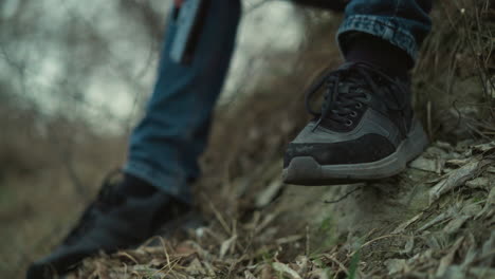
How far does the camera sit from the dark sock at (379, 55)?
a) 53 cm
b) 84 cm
b
